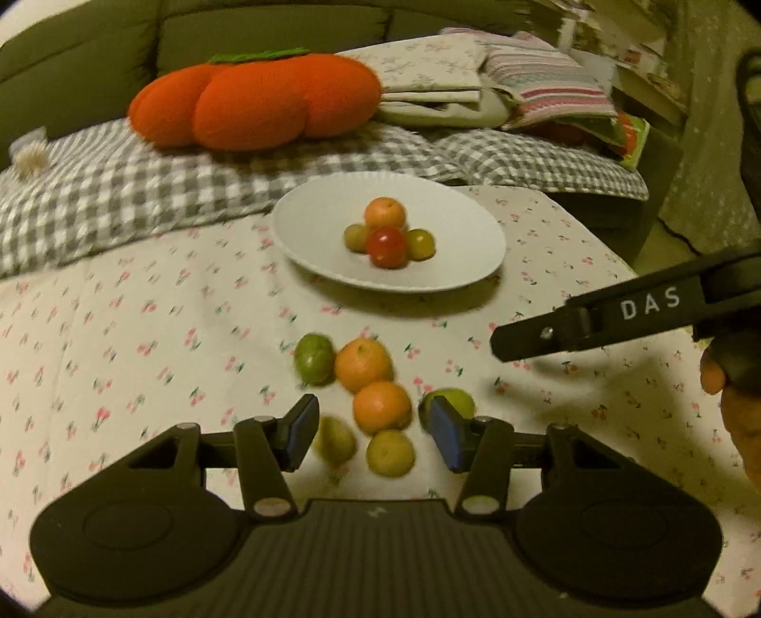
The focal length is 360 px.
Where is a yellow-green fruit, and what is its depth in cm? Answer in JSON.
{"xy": [390, 453], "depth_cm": 17.5}
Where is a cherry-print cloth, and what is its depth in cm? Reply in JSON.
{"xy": [142, 333], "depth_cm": 23.5}
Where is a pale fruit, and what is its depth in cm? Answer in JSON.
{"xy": [335, 440], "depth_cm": 18.2}
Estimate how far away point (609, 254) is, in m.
0.375
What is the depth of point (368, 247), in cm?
29.8
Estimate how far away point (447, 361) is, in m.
0.247
